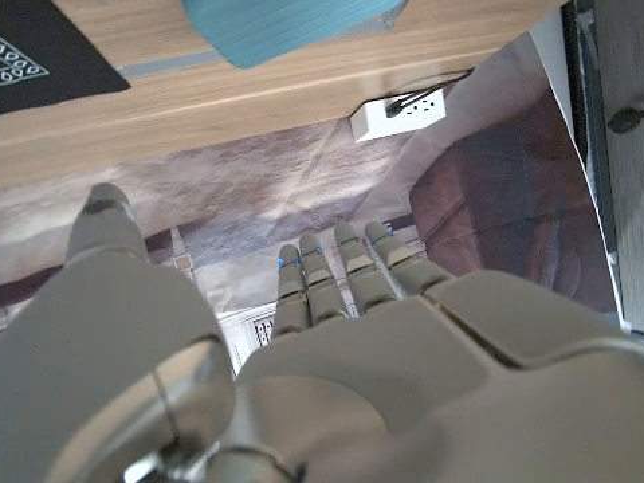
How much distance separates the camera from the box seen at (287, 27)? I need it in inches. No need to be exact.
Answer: 7
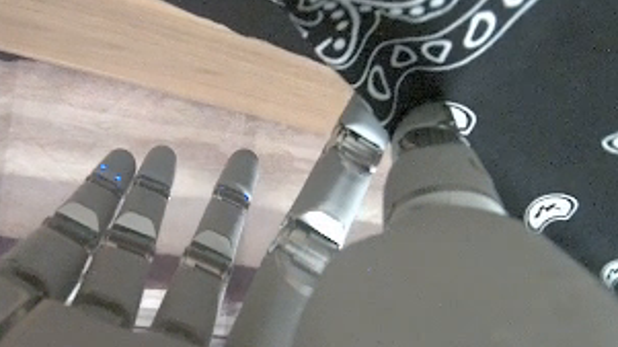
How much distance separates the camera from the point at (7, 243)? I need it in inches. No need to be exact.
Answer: 15
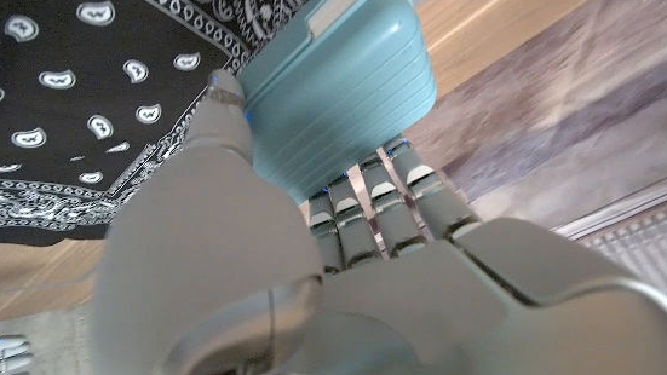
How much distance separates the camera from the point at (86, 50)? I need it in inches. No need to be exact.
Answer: 8
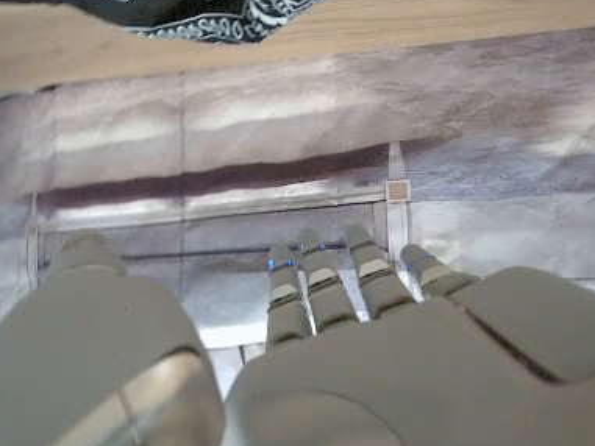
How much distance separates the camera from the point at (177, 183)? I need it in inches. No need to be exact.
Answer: 21
